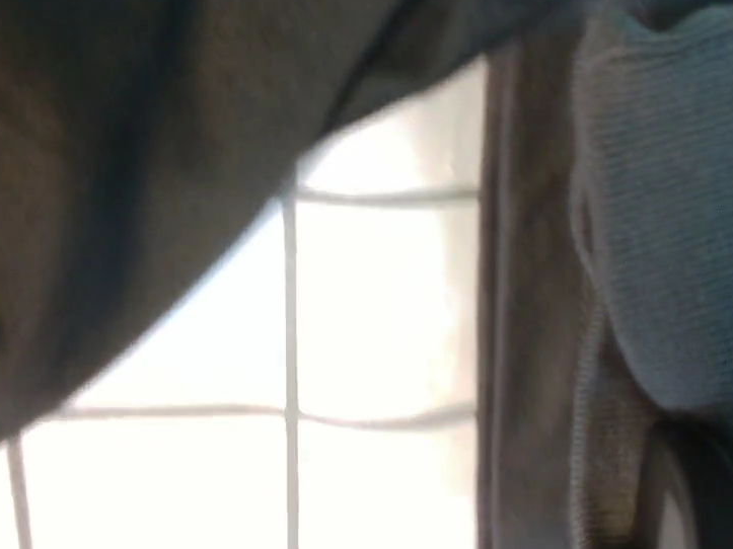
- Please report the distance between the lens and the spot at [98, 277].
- 0.135 m
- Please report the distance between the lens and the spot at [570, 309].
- 0.135 m
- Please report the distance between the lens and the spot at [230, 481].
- 0.155 m
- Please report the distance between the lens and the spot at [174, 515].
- 0.157 m
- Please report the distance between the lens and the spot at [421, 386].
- 0.149 m
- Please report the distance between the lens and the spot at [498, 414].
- 0.143 m
